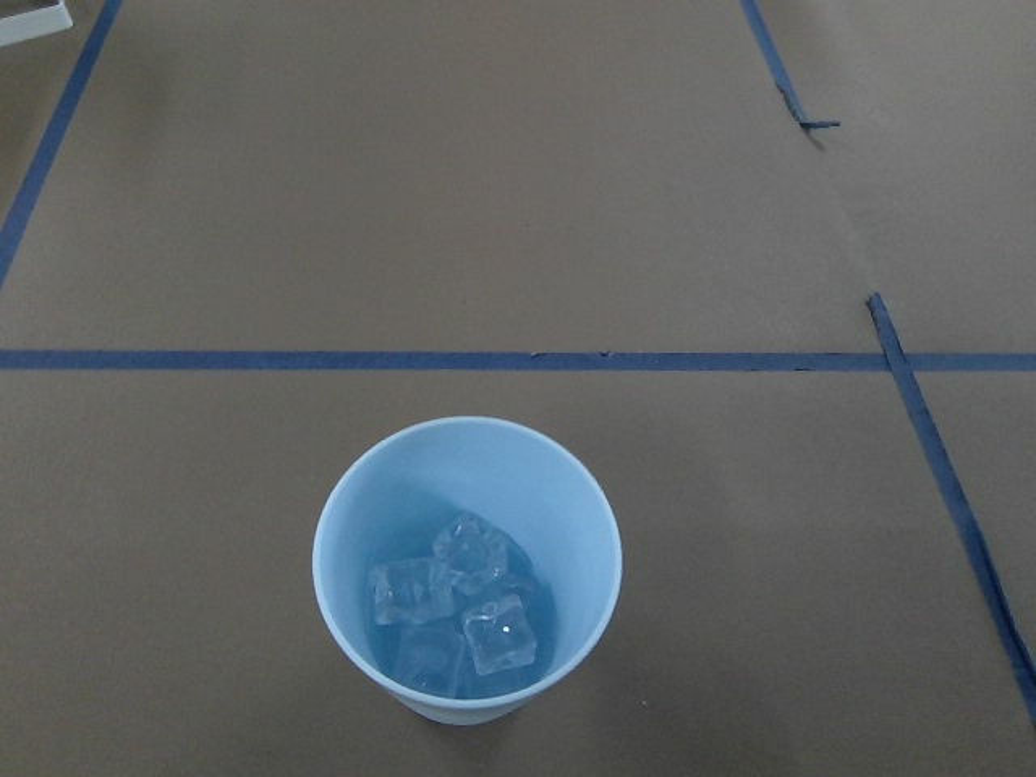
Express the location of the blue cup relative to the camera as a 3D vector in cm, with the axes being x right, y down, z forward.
(-0.7, 2.2, 22.4)
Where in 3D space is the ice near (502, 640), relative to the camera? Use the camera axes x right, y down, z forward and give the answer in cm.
(-0.5, 7.6, 23.0)
